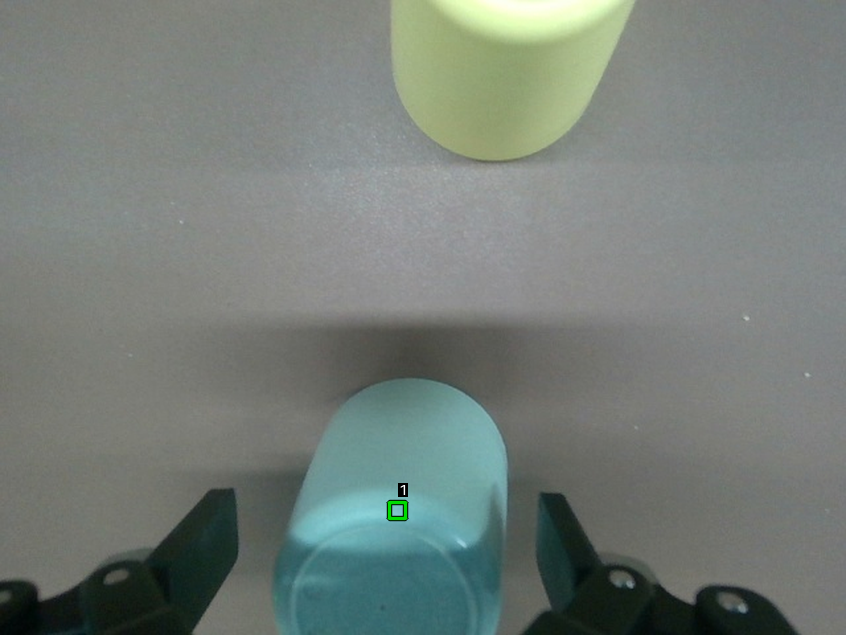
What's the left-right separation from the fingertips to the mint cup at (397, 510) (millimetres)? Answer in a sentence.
Lining my fingers up with the mint cup at (397, 510) takes a sideways move of 4mm to the right.
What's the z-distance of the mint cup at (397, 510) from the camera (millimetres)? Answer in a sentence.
The distance between the lens and the mint cup at (397, 510) is 116mm.
